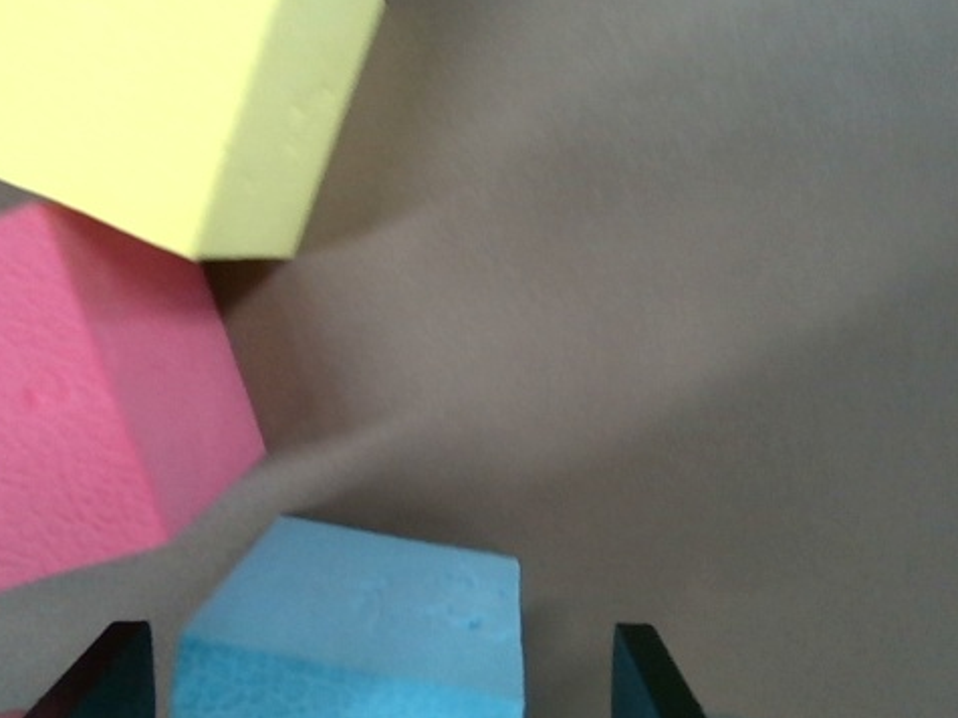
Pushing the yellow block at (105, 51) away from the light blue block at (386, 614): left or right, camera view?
left

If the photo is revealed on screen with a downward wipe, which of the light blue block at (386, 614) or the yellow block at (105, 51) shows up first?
the yellow block

